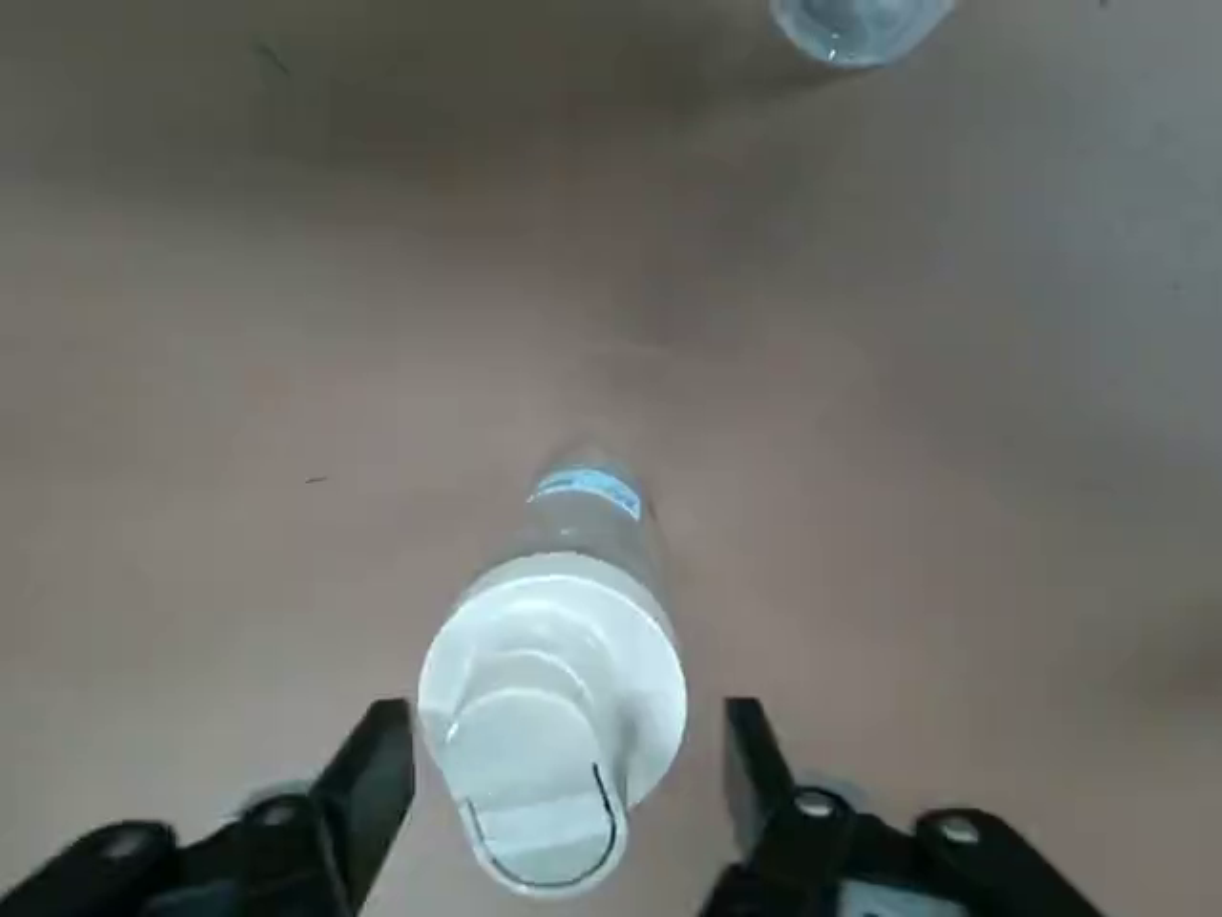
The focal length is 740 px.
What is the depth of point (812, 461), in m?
0.379
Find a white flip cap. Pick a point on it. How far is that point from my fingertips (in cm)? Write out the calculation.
Where the fingertips would meet: at (573, 720), depth ≈ 15.6 cm
White flip cap: at (550, 723), depth ≈ 12.7 cm
Forward = object depth - fingertip depth = 12.7 - 15.6 = -2.9 cm
Right of the fingertips ≈ -0.2 cm
Down from the fingertips ≈ -0.9 cm
Distance = √(forward² + right² + down²) = √((-2.9)² + (-0.2)² + (-0.9)²) = 3.0 cm
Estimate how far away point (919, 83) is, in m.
0.355
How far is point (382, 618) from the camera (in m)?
0.391
